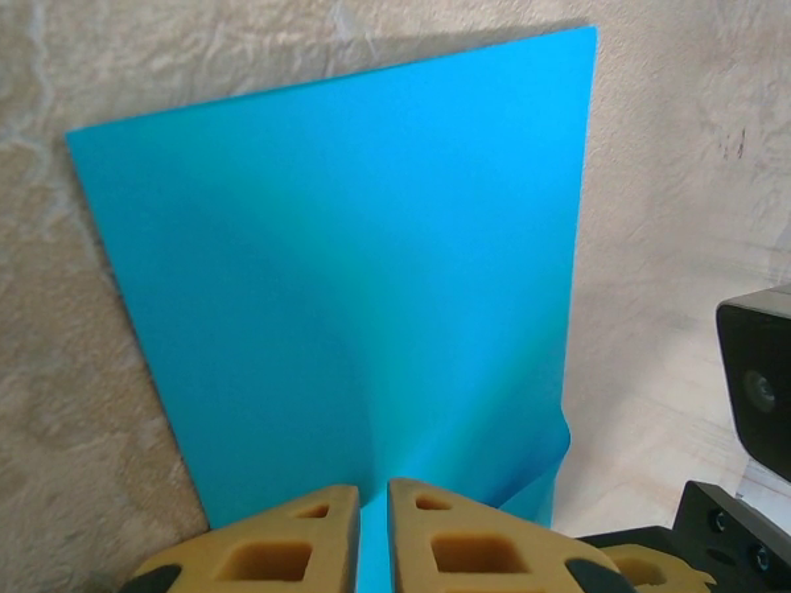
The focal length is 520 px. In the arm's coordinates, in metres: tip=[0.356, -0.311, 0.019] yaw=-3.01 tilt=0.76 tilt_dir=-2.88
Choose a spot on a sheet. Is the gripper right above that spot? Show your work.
Sheet: pixel (342, 264)
Spot straight below the gripper: (362, 497)
Gap right in the picture ~ -0.005 m
Gap up in the picture ~ 0.045 m
Picture right, in the arm's axes = (cos(yaw), sin(yaw)) = (cos(-3.01), sin(-3.01)) = (-0.991, -0.131)
Picture up, in the arm's axes = (-sin(yaw), cos(yaw)) = (0.131, -0.991)
Move = gap right * picture right + gap up * picture up = -0.005 * (-0.991, -0.131) + 0.045 * (0.131, -0.991) = (0.011, -0.044) m
Goal = tip + move = (0.356, -0.311) + (0.011, -0.044) = (0.367, -0.355) m
Distance to move = sqrt(0.011**2 + (-0.044)**2) = 0.045 m
Lined up (within 0.02 m)? 0.045 >= 0.02, so no
